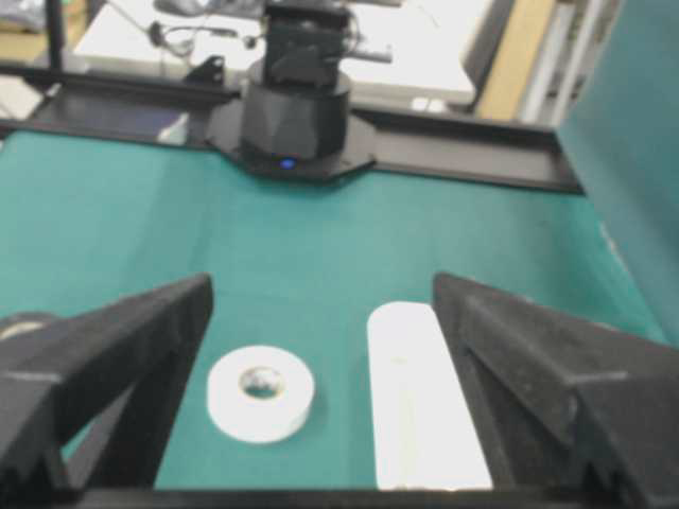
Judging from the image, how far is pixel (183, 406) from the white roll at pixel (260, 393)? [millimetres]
56
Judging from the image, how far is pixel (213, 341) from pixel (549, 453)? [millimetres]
445
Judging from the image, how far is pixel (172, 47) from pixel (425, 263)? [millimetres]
630
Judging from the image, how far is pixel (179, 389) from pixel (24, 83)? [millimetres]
849
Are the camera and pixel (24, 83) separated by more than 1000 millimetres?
No.
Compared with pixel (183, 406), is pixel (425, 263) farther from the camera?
Yes.
